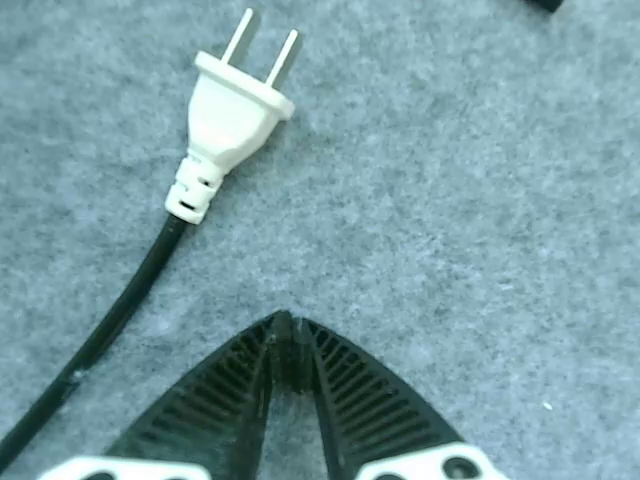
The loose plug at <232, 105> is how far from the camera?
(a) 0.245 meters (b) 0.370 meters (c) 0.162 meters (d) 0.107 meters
(d) 0.107 meters
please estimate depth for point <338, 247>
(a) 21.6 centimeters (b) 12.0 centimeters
(b) 12.0 centimeters
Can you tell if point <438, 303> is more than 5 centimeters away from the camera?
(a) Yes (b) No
(a) Yes
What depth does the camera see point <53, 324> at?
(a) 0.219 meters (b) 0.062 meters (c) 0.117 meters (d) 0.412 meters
(c) 0.117 meters
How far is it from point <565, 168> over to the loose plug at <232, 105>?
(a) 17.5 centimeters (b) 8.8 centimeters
(b) 8.8 centimeters
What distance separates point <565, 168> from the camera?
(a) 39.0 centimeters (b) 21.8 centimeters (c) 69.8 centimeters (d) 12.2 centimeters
(d) 12.2 centimeters
